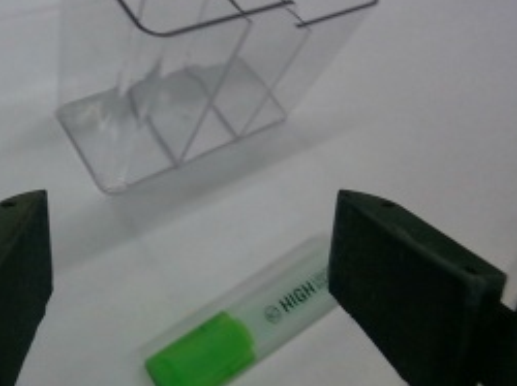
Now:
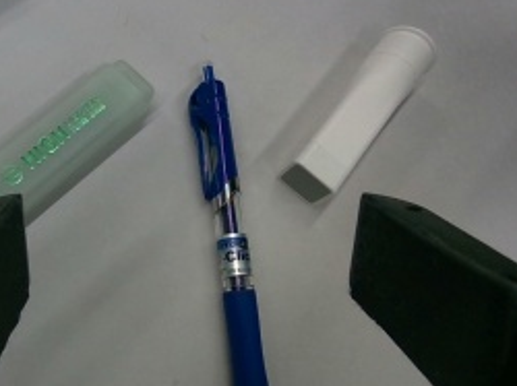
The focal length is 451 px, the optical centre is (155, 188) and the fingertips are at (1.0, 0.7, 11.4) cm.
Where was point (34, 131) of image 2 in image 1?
[289, 280]
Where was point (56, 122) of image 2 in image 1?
[306, 277]
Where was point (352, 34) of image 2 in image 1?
out of view
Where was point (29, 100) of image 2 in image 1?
[271, 249]
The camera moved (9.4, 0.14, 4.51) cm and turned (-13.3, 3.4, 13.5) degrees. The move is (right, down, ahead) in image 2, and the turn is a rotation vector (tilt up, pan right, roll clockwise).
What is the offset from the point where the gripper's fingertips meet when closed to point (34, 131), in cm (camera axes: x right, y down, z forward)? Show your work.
Match in image 1: (289, 280)
Lens distortion: small
Without the rotation = (289, 280) rotated by (13.3, -3.4, -13.5) degrees = (264, 145)
Disparity in x = 264 - 34 = 230 px
Pixels from centre = 264 - 155 = 109 px
Depth = (focal length * move right - pixels from centre * move ahead) / disparity = (451 * 9.4 - 109 * 4.51) / 230 = (4239.4 - 491.59) / 230 = 3747.81 / 230 = 16.3 cm
Right of the camera = (x - centre x) * depth / focal length = (34 - 155) * 16.3 / 451 = -4.4 cm
Down from the camera = (y - centre y) * depth / focal length = (131 - 188) * 16.3 / 451 = -2.1 cm
Offset = (right, down, depth) - fingertips = (-4.4, -2.1, 16.3) - (1.0, 0.7, 11.4) = (-5.4, -2.8, 4.9) cm
If I closed now, would that point be between the fingertips? no
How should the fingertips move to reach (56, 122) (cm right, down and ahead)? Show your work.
Match in image 1: (306, 277)
Lens distortion: small
Without the rotation = (306, 277) rotated by (13.3, -3.4, -13.5) degrees = (280, 138)
Disparity in x = 280 - 56 = 224 px
Pixels from centre = 280 - 155 = 125 px
Depth = (focal length * move right - pixels from centre * move ahead) / disparity = (451 * 9.4 - 125 * 4.51) / 224 = (4239.4 - 563.75) / 224 = 3675.65 / 224 = 16.4 cm
Right of the camera = (x - centre x) * depth / focal length = (56 - 155) * 16.4 / 451 = -3.6 cm
Down from the camera = (y - centre y) * depth / focal length = (122 - 188) * 16.4 / 451 = -2.4 cm
Offset = (right, down, depth) - fingertips = (-3.6, -2.4, 16.4) - (1.0, 0.7, 11.4) = (-4.6, -3.1, 5.0) cm
If I closed now, would that point be between the fingertips? no
